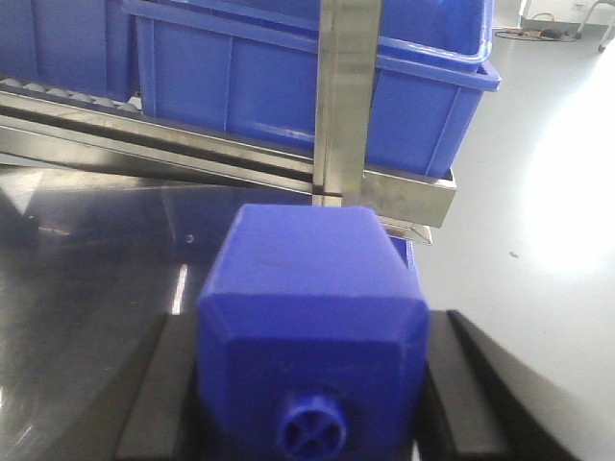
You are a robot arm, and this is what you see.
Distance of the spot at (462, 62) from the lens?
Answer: About 57.4 centimetres.
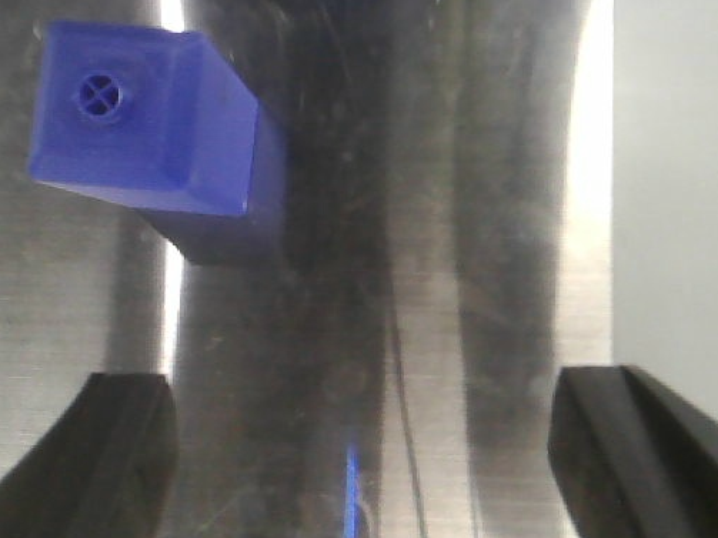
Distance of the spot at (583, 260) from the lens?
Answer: About 25.1 centimetres.
